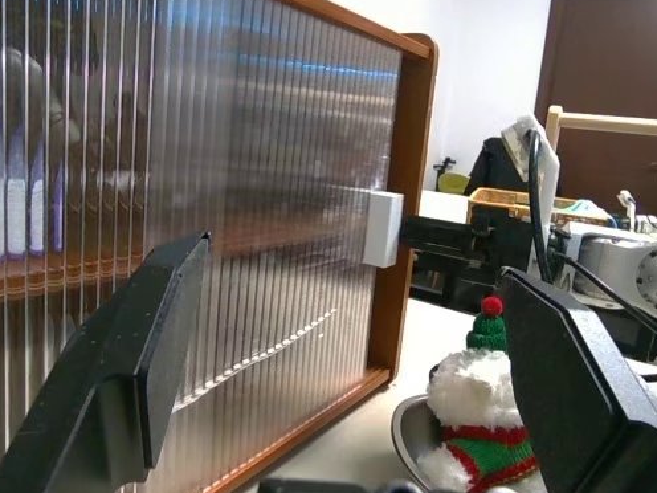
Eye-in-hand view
Does the point at 220,411 or the point at 160,168 sit farther from the camera? The point at 220,411.
By how much does the camera's distance to the point at 334,236 exceed its distance to the point at 123,110? Round it. Approx. 15cm.
What distance is the point at 162,86 from the camera at? Round it. Approx. 23cm.
How far is the point at 335,118 from where the picture was taken? Round it. Approx. 34cm.
Estimate how far from the lens the point at 305,0 is. Round it. Approx. 29cm.
